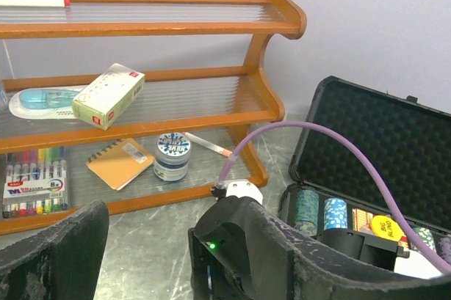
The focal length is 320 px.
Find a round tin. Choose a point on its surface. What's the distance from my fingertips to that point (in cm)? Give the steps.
Where the fingertips would meet: pixel (176, 205), depth ≈ 14.9 cm
Round tin: pixel (172, 146), depth ≈ 54.9 cm
Forward = object depth − fingertip depth = 54.9 − 14.9 = 40.0 cm
Right of the fingertips ≈ -2.2 cm
Down from the fingertips ≈ -5.6 cm
Distance = √(forward² + right² + down²) = √(40.0² + (-2.2)² + (-5.6)²) = 40.4 cm
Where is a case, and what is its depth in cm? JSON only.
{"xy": [392, 148], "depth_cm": 59.6}
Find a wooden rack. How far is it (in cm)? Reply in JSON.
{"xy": [98, 130], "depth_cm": 44.9}
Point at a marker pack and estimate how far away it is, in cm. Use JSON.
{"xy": [34, 188], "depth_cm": 51.7}
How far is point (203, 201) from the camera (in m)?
0.593
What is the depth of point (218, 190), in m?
0.422
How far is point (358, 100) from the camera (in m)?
0.594
